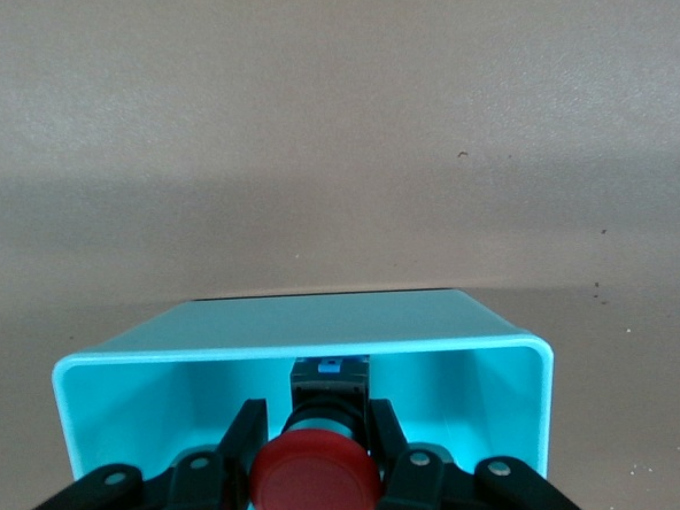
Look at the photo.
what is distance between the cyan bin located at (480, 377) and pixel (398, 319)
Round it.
approx 0.05 m
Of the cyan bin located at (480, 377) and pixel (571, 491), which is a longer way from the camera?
Looks like pixel (571, 491).
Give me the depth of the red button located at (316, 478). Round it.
Somewhere near 0.12 m.
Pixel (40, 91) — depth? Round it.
Its depth is about 0.18 m.
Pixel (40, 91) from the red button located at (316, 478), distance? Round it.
Around 0.18 m, point to point.
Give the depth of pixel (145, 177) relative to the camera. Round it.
Looks like 0.19 m.
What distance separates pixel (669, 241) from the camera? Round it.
Somewhere near 0.18 m.
